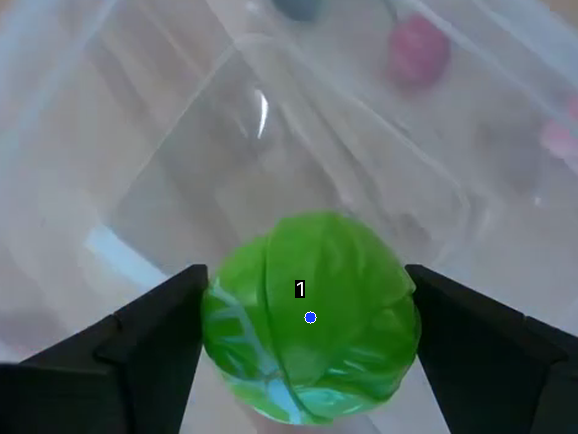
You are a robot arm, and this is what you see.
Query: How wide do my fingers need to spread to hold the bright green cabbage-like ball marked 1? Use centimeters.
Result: Roughly 4.8 centimeters.
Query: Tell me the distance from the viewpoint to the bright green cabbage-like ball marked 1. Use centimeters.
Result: Roughly 8.1 centimeters.
